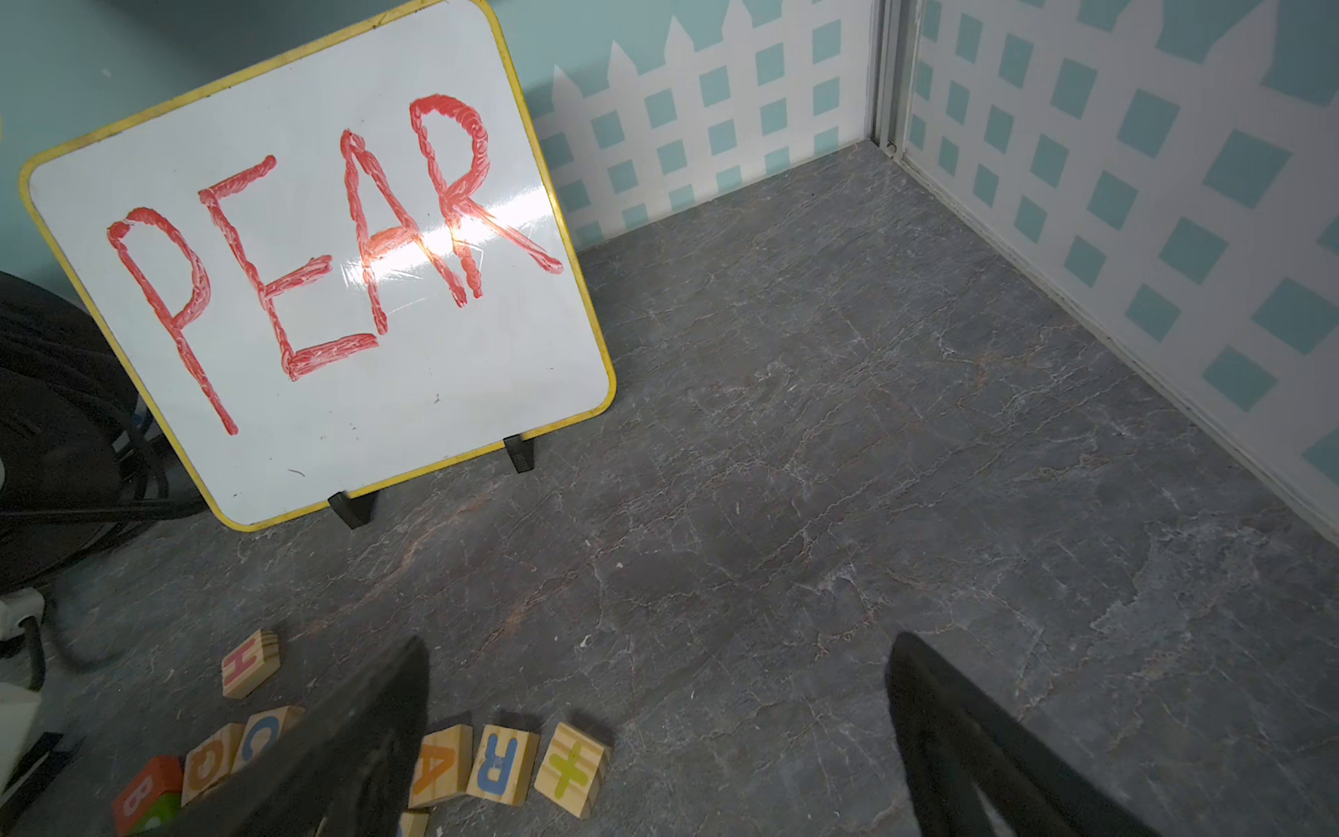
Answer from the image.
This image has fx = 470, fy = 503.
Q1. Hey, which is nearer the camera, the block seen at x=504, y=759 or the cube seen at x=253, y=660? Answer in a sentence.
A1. The block is in front.

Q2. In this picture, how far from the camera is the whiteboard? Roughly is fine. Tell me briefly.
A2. 33 centimeters from the camera.

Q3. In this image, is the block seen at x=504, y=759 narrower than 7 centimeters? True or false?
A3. true

